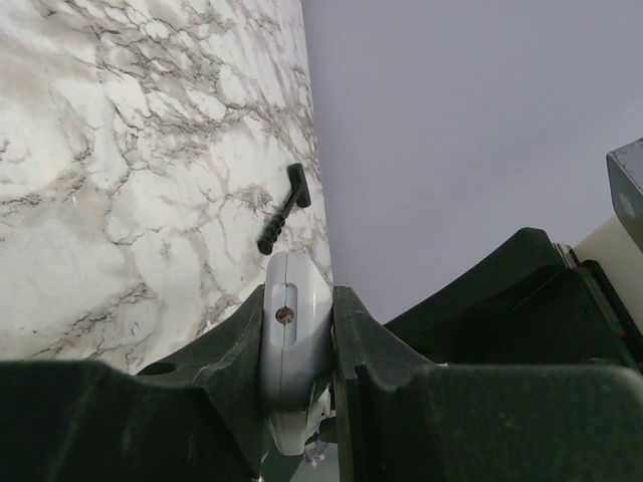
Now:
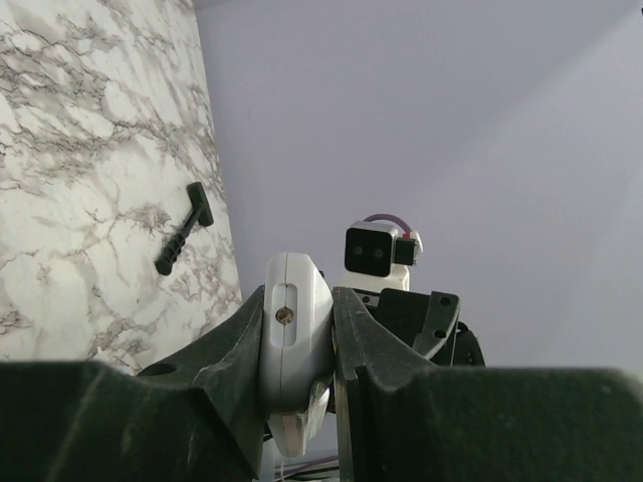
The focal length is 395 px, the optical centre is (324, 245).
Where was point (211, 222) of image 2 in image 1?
[309, 203]
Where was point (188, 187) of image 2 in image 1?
[288, 168]
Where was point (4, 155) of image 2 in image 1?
[137, 137]
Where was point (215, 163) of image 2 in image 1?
[313, 144]
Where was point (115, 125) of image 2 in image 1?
[226, 107]
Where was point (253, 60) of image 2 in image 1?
[355, 38]
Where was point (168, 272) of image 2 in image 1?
[269, 252]
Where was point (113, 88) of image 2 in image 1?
[226, 71]
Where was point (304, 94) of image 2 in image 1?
[407, 72]
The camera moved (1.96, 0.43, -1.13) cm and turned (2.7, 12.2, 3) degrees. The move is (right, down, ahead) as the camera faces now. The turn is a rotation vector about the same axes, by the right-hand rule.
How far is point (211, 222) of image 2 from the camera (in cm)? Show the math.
Same point in image 1: (309, 203)
Lens distortion: small
Corrected for the turn = (309, 203) rotated by (-2.7, -12.2, -3) degrees = (221, 224)
Disparity in x = 221 − 211 = 10 px
Pixels from centre = 221 − 324 = -103 px
Depth = (focal length × move right − pixels from centre × move ahead) ÷ disparity = (395 × 1.96 − (-103) × (-1.13)) ÷ 10 = (774.2 − 116.39) ÷ 10 = 657.81 ÷ 10 = 65.8 cm
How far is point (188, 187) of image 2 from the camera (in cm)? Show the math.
Same point in image 1: (288, 168)
Lens distortion: small
Corrected for the turn = (288, 168) rotated by (-2.7, -12.2, -3) degrees = (197, 189)
Disparity in x = 197 − 188 = 9 px, too small to triangulate
Estimated depth ≈ 61.6 cm
